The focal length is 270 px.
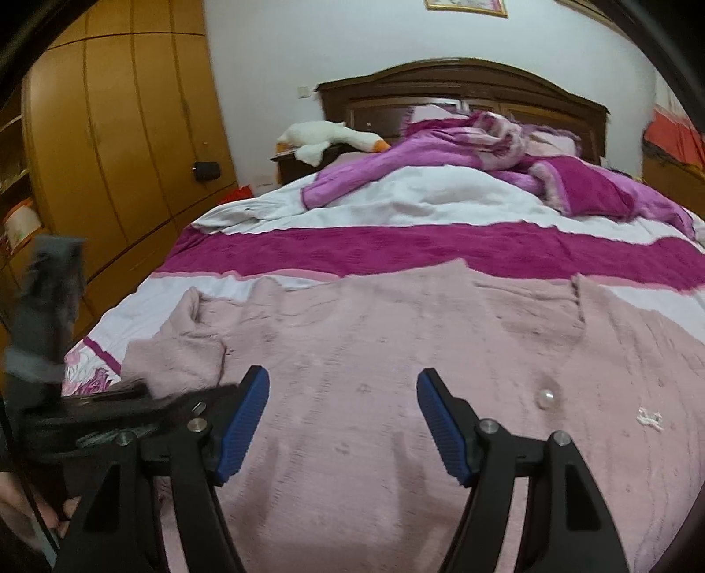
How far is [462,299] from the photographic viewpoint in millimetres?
248

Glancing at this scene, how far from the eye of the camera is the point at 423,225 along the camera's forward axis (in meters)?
0.420

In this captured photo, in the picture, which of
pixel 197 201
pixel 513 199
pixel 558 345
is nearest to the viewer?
pixel 558 345

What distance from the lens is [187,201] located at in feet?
5.416

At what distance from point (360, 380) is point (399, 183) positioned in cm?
40.9

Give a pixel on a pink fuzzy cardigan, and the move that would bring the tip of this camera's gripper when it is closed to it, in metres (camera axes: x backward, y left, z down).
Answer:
(397, 335), offset (-0.107, -0.050, -0.005)

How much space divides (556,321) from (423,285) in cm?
14.7

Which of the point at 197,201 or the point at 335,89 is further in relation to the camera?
the point at 197,201

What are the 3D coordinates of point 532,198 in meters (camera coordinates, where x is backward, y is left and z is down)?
(-0.439, -0.410, -0.217)

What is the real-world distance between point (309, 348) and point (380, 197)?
35.7cm

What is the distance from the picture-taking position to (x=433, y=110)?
124.5 centimetres

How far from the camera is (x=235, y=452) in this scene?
0.234 ft

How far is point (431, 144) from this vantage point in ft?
1.629

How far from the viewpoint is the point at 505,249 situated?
0.321 m

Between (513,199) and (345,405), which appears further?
(513,199)

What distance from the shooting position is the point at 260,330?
0.261 m

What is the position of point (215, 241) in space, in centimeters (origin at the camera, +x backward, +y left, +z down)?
(-53.8, 27.1, -12.8)

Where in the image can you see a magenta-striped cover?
(441, 256)

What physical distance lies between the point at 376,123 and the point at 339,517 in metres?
1.825
